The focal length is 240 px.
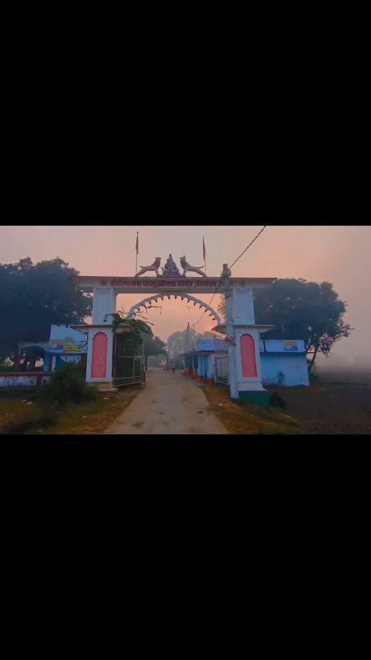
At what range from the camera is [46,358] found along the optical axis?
13227 millimetres

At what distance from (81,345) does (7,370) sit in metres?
3.26

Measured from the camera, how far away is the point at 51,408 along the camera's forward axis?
18.3 feet

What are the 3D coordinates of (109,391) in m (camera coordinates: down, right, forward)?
(1.82, -2.25, 7.20)

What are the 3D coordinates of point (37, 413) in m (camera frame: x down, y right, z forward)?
(1.76, -3.10, 5.09)

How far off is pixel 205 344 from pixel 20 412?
373 inches

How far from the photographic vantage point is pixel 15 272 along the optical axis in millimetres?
14078

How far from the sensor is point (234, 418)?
532 cm

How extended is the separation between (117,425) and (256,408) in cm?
381

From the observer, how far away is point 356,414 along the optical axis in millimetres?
8602

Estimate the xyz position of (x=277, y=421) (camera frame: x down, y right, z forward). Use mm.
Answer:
(2274, 2288, 6035)

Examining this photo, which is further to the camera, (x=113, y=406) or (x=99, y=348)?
(x=99, y=348)

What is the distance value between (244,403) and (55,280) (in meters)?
12.8

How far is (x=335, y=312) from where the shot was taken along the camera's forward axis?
52.5 feet

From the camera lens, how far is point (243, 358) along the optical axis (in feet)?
23.8

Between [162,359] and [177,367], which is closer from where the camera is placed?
[177,367]

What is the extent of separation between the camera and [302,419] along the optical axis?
7.50 metres

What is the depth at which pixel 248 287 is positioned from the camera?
7.76 meters

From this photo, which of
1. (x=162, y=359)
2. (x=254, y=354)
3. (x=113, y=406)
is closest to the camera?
(x=113, y=406)

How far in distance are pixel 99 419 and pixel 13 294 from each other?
1208 centimetres

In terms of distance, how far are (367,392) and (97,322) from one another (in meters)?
14.2

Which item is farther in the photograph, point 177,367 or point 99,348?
point 177,367

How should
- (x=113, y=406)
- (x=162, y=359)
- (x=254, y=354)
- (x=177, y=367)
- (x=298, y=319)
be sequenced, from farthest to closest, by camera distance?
(x=162, y=359)
(x=177, y=367)
(x=298, y=319)
(x=254, y=354)
(x=113, y=406)
